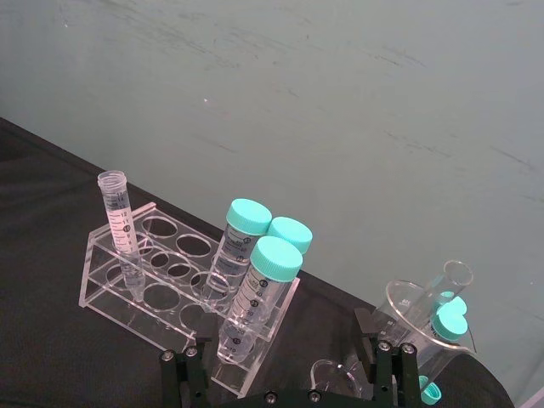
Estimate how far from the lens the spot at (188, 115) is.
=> about 77.4 cm
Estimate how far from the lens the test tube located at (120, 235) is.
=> about 24.4 cm
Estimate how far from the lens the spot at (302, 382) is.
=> about 30.8 cm
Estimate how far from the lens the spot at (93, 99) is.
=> about 82.4 cm
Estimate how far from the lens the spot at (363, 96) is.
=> about 64.9 cm
